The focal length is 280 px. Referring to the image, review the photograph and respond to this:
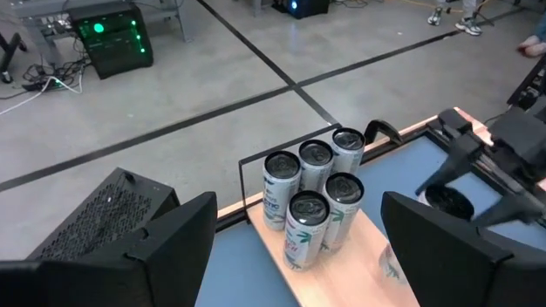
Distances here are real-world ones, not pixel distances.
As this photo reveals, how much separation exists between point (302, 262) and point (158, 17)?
261.0 cm

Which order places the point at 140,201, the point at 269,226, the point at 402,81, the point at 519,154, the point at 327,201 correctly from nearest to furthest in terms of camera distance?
1. the point at 519,154
2. the point at 327,201
3. the point at 269,226
4. the point at 140,201
5. the point at 402,81

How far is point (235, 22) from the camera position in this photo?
9.916 feet

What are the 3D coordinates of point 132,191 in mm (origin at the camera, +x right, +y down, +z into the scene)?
(-458, 123, 914)

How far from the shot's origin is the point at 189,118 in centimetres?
193.1

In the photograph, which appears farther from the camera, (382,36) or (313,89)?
(382,36)

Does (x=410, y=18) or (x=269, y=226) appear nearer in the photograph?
(x=269, y=226)

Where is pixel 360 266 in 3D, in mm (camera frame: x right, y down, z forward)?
(148, 191, 473)

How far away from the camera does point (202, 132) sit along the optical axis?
6.027ft

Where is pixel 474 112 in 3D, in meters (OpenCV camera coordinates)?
(1.495, -0.307, 2.071)

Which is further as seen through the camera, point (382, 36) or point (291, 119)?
point (382, 36)

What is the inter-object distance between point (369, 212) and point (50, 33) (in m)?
2.713

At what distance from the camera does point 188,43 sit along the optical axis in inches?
105.31

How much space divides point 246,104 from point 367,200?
5.129 ft

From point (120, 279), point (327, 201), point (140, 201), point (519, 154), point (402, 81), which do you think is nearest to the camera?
point (120, 279)

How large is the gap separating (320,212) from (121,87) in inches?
89.41

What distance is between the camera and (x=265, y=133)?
1845mm

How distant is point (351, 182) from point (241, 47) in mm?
2490

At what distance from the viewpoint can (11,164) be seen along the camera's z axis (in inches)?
64.22

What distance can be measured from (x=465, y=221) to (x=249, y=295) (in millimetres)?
458

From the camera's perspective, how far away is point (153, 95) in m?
2.108

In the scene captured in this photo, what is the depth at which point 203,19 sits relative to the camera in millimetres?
3037

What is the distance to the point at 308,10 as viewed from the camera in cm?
301.7
